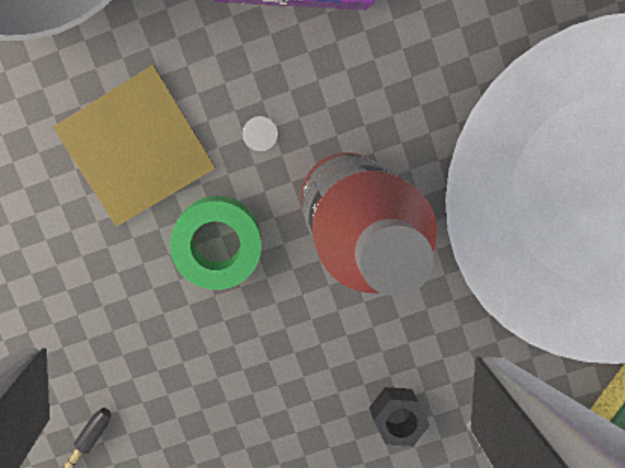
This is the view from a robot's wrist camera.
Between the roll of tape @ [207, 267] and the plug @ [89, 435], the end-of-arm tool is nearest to the roll of tape.
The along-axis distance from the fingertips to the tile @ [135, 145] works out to 252 mm.
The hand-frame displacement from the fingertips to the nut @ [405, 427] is 99 mm to the right, 163 mm down and 248 mm forward.
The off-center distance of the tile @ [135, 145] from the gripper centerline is 80 mm to the left.
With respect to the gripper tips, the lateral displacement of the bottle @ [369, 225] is 48 mm to the right.
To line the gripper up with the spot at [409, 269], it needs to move 62 mm to the right.
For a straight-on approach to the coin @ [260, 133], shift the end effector 0 mm to the right and 36 mm up.
